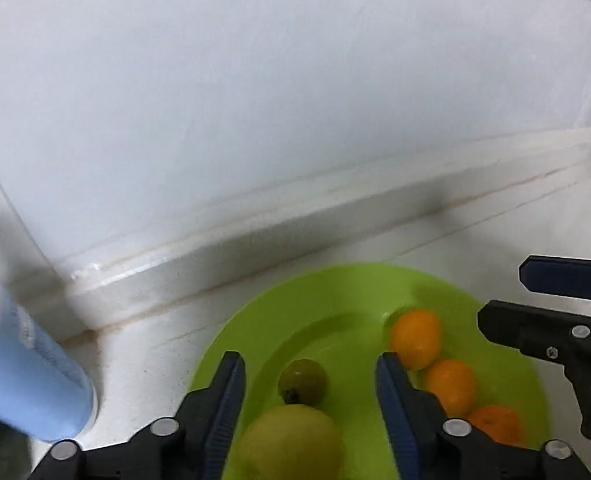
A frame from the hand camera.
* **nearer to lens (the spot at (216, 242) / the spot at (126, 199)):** the spot at (126, 199)
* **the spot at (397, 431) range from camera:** 8 centimeters
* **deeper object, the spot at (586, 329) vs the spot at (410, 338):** the spot at (410, 338)
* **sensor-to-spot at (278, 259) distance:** 26 centimeters
